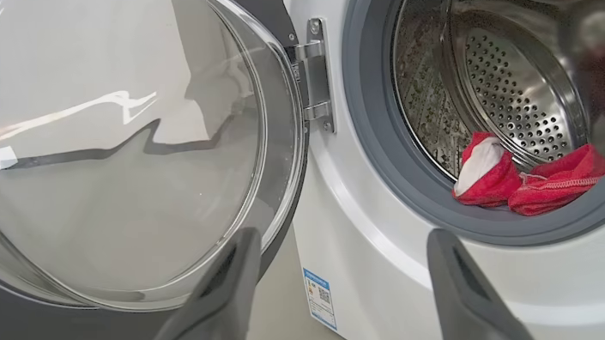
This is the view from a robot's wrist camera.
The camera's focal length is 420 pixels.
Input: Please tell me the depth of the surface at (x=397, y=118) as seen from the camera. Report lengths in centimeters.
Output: 55.6 cm
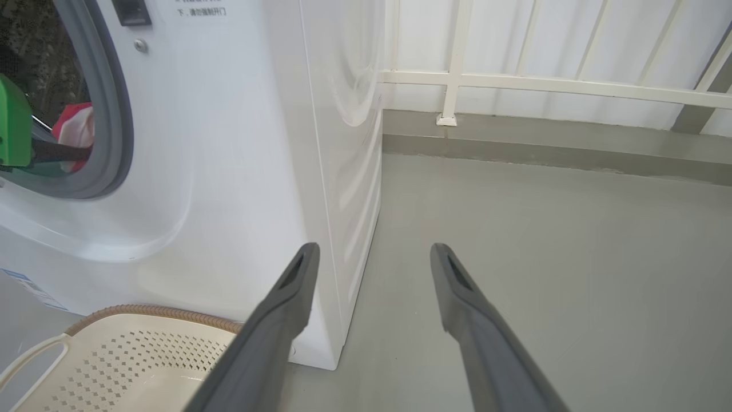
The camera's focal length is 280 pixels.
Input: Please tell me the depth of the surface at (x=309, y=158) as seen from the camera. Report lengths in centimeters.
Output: 22.2 cm
